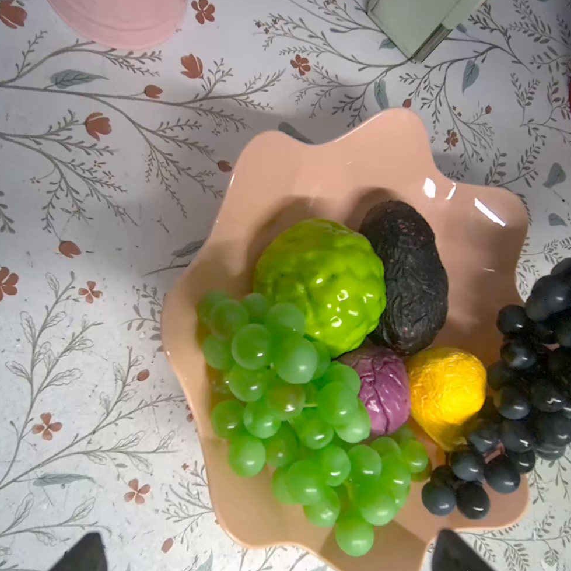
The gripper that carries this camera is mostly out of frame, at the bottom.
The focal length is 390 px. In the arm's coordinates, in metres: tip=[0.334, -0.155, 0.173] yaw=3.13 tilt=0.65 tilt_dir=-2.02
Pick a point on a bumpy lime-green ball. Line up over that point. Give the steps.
Bumpy lime-green ball: pixel (319, 269)
Going straight down, the gripper lands at: (185, 446)
Error right in the image ≈ 0.056 m
Error up in the image ≈ 0.090 m
Image right, in the arm's axes = (cos(yaw), sin(yaw)) = (cos(3.13), sin(3.13)) = (-1.000, 0.012)
Image up, in the arm's axes = (-sin(yaw), cos(yaw)) = (-0.012, -1.000)
Move = error right × image right + error up × image up = 0.056 × (-1.000, 0.012) + 0.090 × (-0.012, -1.000) = (-0.057, -0.089) m
New position = tip + move = (0.334, -0.155) + (-0.057, -0.089) = (0.277, -0.244) m
Distance to move = √((-0.057)² + (-0.089)²) = 0.106 m
Already lined up (within 0.02 m)? 0.106 ≥ 0.02, so no
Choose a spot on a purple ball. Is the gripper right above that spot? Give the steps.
Purple ball: pixel (385, 383)
Going straight down, the gripper lands at: (185, 446)
Error right in the image ≈ 0.103 m
Error up in the image ≈ 0.036 m
Image right, in the arm's axes = (cos(yaw), sin(yaw)) = (cos(3.13), sin(3.13)) = (-1.000, 0.012)
Image up, in the arm's axes = (-sin(yaw), cos(yaw)) = (-0.012, -1.000)
Move = error right × image right + error up × image up = 0.103 × (-1.000, 0.012) + 0.036 × (-0.012, -1.000) = (-0.103, -0.035) m
New position = tip + move = (0.334, -0.155) + (-0.103, -0.035) = (0.231, -0.190) m
Distance to move = √((-0.103)² + (-0.035)²) = 0.109 m
Lined up (within 0.02 m)? 0.109 ≥ 0.02, so no
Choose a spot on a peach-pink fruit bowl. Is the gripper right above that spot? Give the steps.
Peach-pink fruit bowl: pixel (295, 181)
Going straight down, the gripper lands at: (185, 446)
Error right in the image ≈ 0.055 m
Error up in the image ≈ 0.146 m
Image right, in the arm's axes = (cos(yaw), sin(yaw)) = (cos(3.13), sin(3.13)) = (-1.000, 0.012)
Image up, in the arm's axes = (-sin(yaw), cos(yaw)) = (-0.012, -1.000)
Move = error right × image right + error up × image up = 0.055 × (-1.000, 0.012) + 0.146 × (-0.012, -1.000) = (-0.057, -0.145) m
New position = tip + move = (0.334, -0.155) + (-0.057, -0.145) = (0.277, -0.300) m
Distance to move = √((-0.057)² + (-0.145)²) = 0.156 m
Lined up (within 0.02 m)? 0.156 ≥ 0.02, so no
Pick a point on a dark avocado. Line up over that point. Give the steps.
Dark avocado: pixel (396, 230)
Going straight down, the gripper lands at: (185, 446)
Error right in the image ≈ 0.115 m
Error up in the image ≈ 0.119 m
Image right, in the arm's axes = (cos(yaw), sin(yaw)) = (cos(3.13), sin(3.13)) = (-1.000, 0.012)
Image up, in the arm's axes = (-sin(yaw), cos(yaw)) = (-0.012, -1.000)
Move = error right × image right + error up × image up = 0.115 × (-1.000, 0.012) + 0.119 × (-0.012, -1.000) = (-0.116, -0.118) m
New position = tip + move = (0.334, -0.155) + (-0.116, -0.118) = (0.218, -0.273) m
Distance to move = √((-0.116)² + (-0.118)²) = 0.165 m
Already lined up (within 0.02 m)? 0.165 ≥ 0.02, so no
